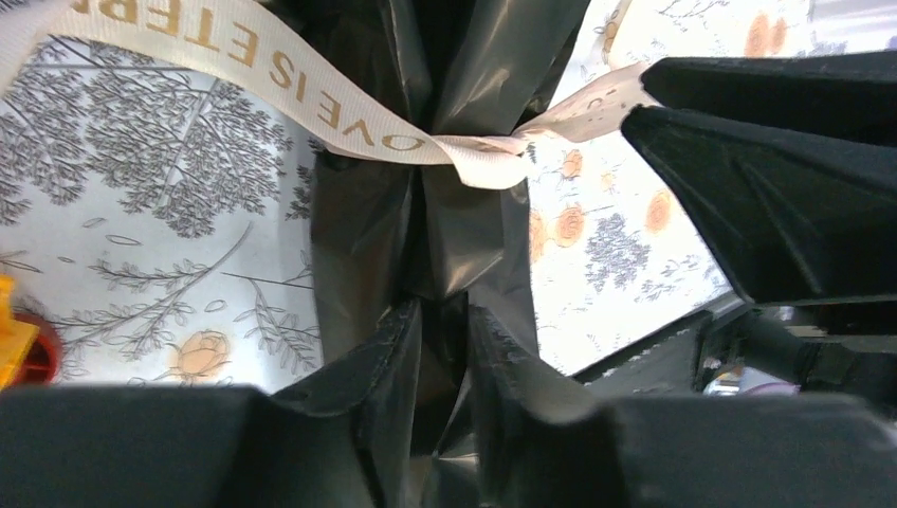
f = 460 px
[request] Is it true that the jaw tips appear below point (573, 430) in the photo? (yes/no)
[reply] no
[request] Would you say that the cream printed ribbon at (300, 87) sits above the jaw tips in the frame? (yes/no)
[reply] yes
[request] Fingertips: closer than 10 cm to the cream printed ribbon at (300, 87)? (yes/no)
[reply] yes
